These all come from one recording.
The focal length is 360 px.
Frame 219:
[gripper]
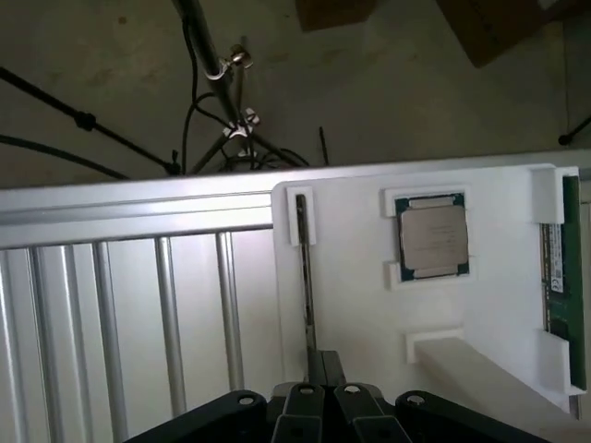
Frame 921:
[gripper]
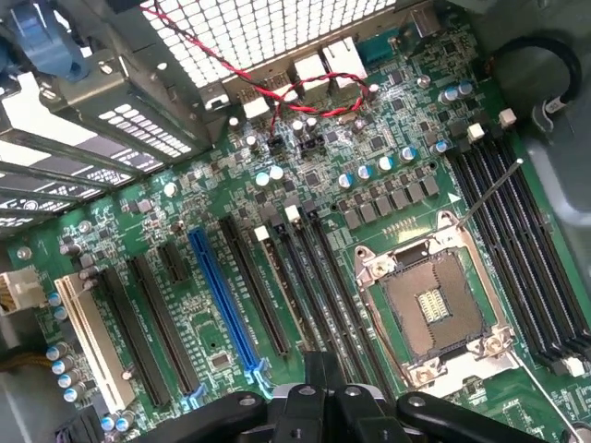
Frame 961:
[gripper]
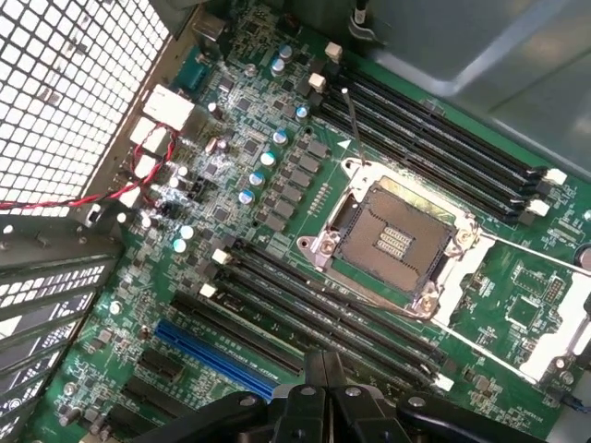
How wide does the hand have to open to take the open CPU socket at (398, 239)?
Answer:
8.6 cm
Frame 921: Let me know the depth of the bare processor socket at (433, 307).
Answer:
22.6 cm
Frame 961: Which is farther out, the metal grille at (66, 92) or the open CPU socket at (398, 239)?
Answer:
the open CPU socket
